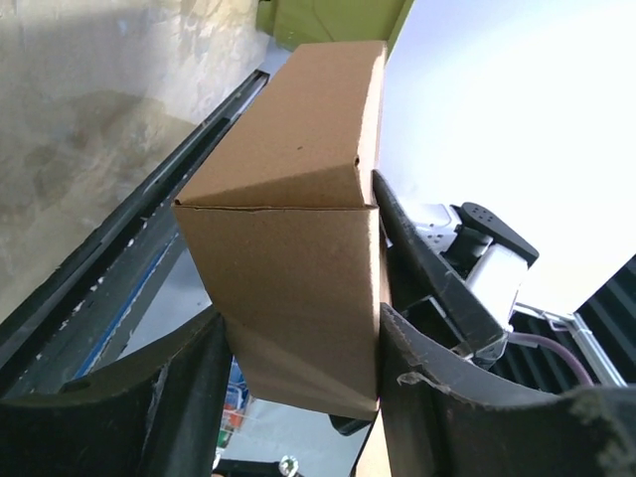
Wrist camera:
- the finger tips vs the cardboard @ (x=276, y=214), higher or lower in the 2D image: lower
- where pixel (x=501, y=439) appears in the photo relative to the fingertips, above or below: below
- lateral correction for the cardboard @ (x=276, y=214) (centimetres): left by 0.4
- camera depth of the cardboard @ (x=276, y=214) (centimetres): 9.9
